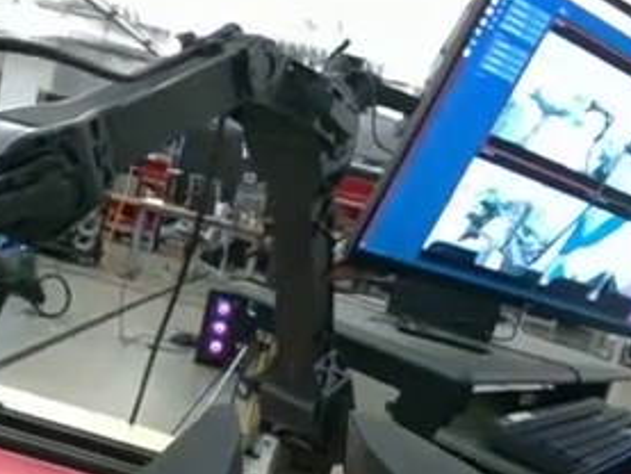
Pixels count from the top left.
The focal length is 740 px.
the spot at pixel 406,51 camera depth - 530.8 centimeters
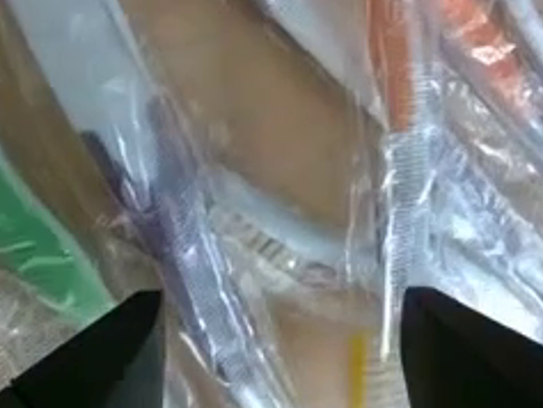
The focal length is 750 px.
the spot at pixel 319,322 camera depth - 16.0 centimeters
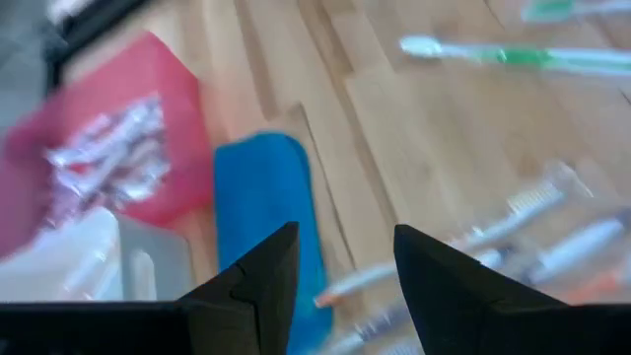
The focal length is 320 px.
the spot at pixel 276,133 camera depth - 30.5 centimeters
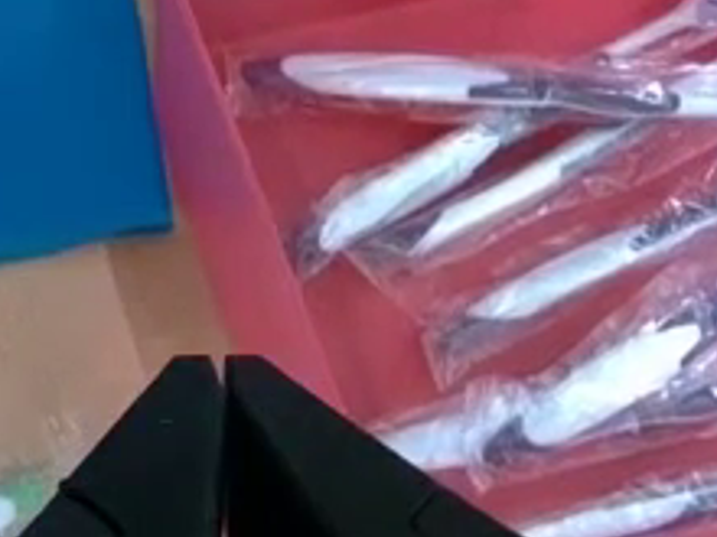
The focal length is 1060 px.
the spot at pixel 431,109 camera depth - 29.7 centimeters
